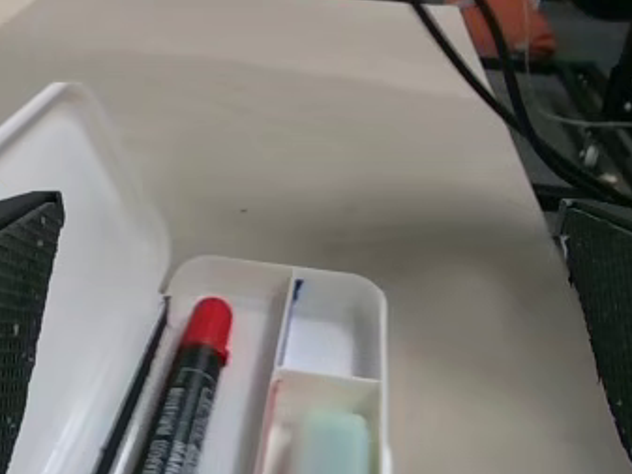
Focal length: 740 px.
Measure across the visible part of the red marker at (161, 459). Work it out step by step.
Real size ≈ 1.7 cm
Endpoints: (143, 454), (195, 468)
Apparent size = √((195 - 143)² + (468 - 454)²) = 54 px
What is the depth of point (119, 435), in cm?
24.0
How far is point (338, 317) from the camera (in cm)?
30.1
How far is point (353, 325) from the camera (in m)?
0.298
